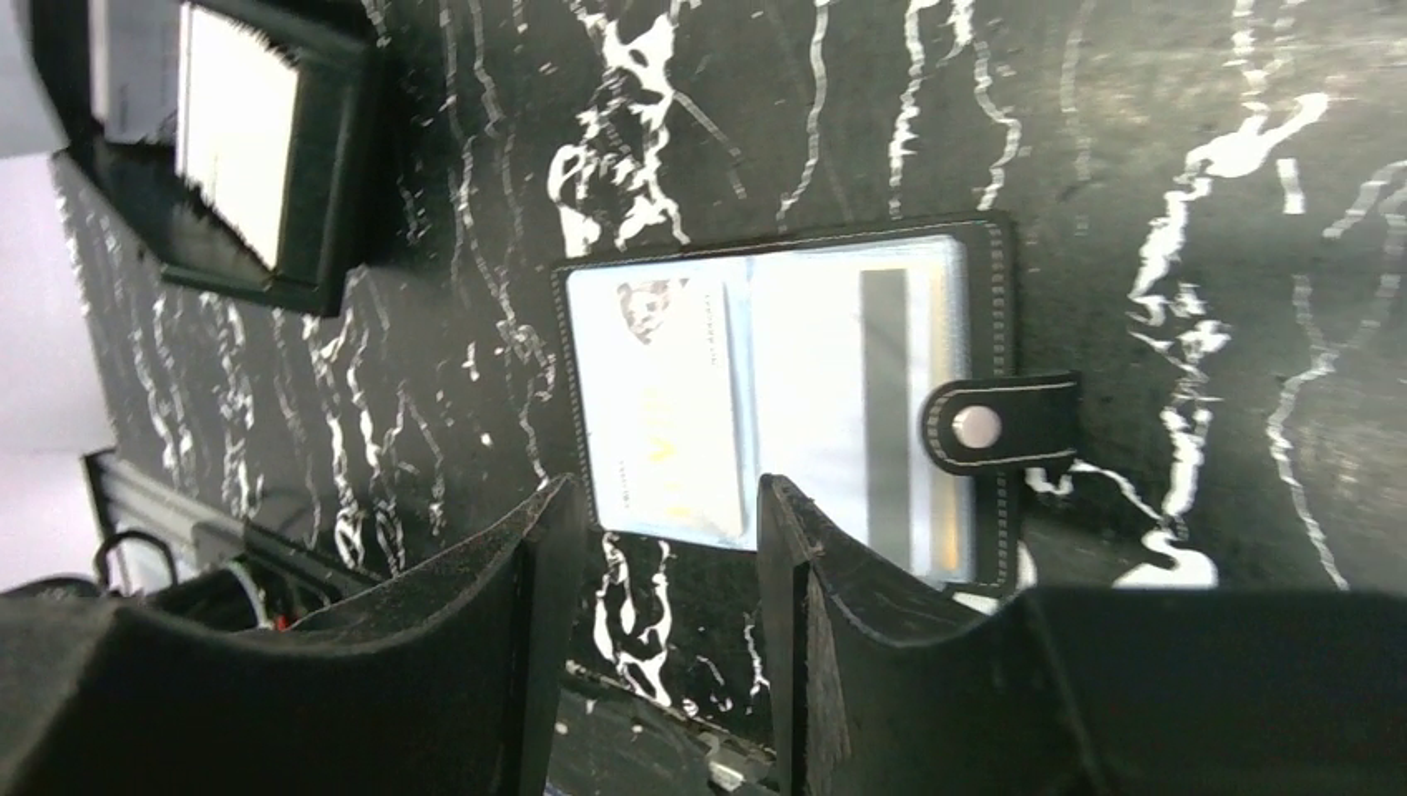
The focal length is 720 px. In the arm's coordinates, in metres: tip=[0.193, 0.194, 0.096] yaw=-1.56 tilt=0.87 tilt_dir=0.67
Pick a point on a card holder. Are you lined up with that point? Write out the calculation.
Card holder: at (764, 355)
Going straight down, the gripper lands at: (828, 418)
Gap right in the image ≈ -0.021 m
Gap up in the image ≈ 0.017 m
Image right, in the arm's axes = (cos(yaw), sin(yaw)) = (cos(-1.56), sin(-1.56)) = (0.011, -1.000)
Image up, in the arm's axes = (-sin(yaw), cos(yaw)) = (1.000, 0.011)
Move = gap right × image right + gap up × image up = -0.021 × (0.011, -1.000) + 0.017 × (1.000, 0.011) = (0.017, 0.021) m
New position = tip + move = (0.193, 0.194) + (0.017, 0.021) = (0.210, 0.215) m
Distance to move = √(0.017² + 0.021²) = 0.027 m
Lined up (within 0.02 m)? 0.027 ≥ 0.02, so no
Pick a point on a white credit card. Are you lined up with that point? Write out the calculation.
White credit card: at (647, 310)
Going straight down, the gripper lands at: (828, 418)
Gap right in the image ≈ -0.065 m
Gap up in the image ≈ 0.029 m
Image right, in the arm's axes = (cos(yaw), sin(yaw)) = (cos(-1.56), sin(-1.56)) = (0.011, -1.000)
Image up, in the arm's axes = (-sin(yaw), cos(yaw)) = (1.000, 0.011)
Move = gap right × image right + gap up × image up = -0.065 × (0.011, -1.000) + 0.029 × (1.000, 0.011) = (0.028, 0.065) m
New position = tip + move = (0.193, 0.194) + (0.028, 0.065) = (0.221, 0.259) m
Distance to move = √(0.028² + 0.065²) = 0.071 m
Lined up (within 0.02 m)? 0.071 ≥ 0.02, so no
